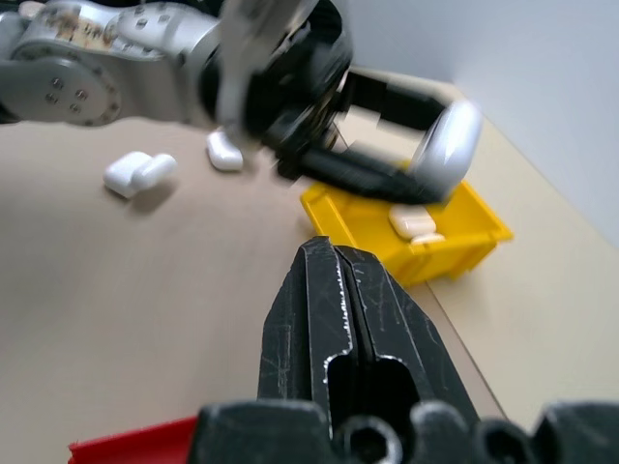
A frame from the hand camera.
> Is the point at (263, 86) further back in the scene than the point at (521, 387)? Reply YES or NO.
NO
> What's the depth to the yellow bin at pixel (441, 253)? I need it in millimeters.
331
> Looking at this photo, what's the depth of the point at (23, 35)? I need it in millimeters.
209
